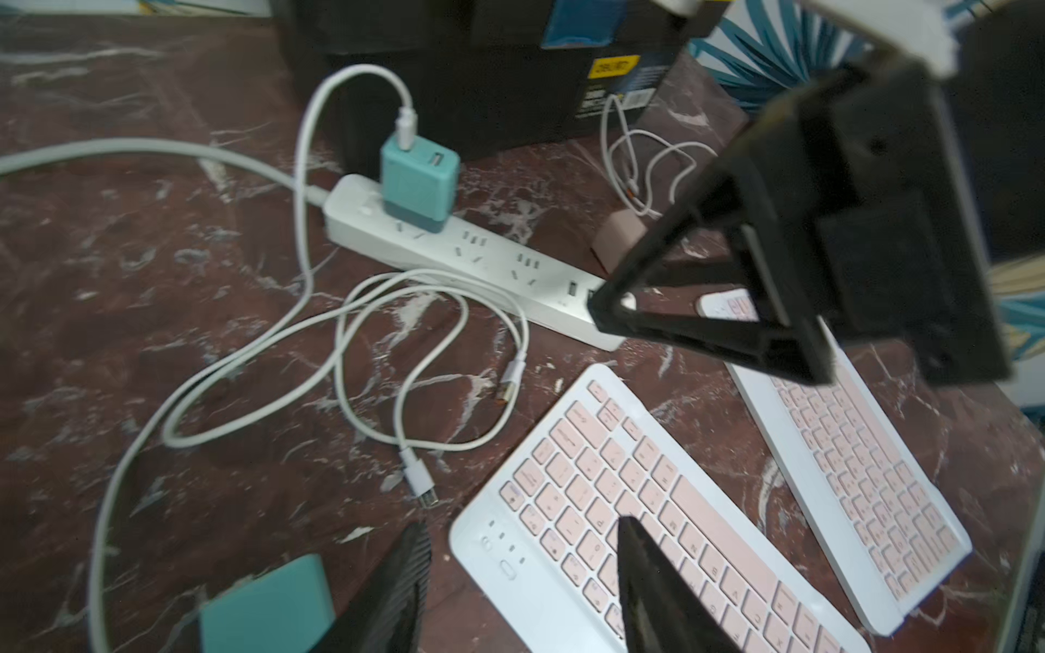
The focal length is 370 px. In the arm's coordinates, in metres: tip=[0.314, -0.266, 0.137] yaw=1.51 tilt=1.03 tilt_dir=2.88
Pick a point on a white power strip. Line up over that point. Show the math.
White power strip: pixel (549, 287)
Where the gripper would land: (449, 542)
Offset right in the picture ≈ 0.052 m
Offset up in the picture ≈ 0.147 m
Picture right, in the arm's axes = (cos(yaw), sin(yaw)) = (cos(1.51), sin(1.51)) = (0.061, 0.998)
Picture up, in the arm's axes = (-sin(yaw), cos(yaw)) = (-0.998, 0.061)
Move = offset right * picture right + offset up * picture up = 0.052 * (0.061, 0.998) + 0.147 * (-0.998, 0.061) = (-0.144, 0.061) m
Target = tip + move = (0.314, -0.266) + (-0.144, 0.061) = (0.170, -0.205) m
Length of the move = sqrt((-0.144)^2 + 0.061^2) = 0.156 m
Lined up to begin with (within 0.02 m)? 0.156 >= 0.02, so no
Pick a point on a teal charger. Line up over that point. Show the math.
Teal charger: pixel (419, 171)
Where the gripper would land: (449, 542)
Offset right in the picture ≈ -0.045 m
Offset up in the picture ≈ 0.173 m
Picture right, in the arm's axes = (cos(yaw), sin(yaw)) = (cos(1.51), sin(1.51)) = (0.061, 0.998)
Picture up, in the arm's axes = (-sin(yaw), cos(yaw)) = (-0.998, 0.061)
Move = offset right * picture right + offset up * picture up = -0.045 * (0.061, 0.998) + 0.173 * (-0.998, 0.061) = (-0.175, -0.034) m
Target = tip + move = (0.314, -0.266) + (-0.175, -0.034) = (0.139, -0.300) m
Length of the move = sqrt((-0.175)^2 + (-0.034)^2) = 0.178 m
Lined up to begin with (within 0.02 m)? 0.178 >= 0.02, so no
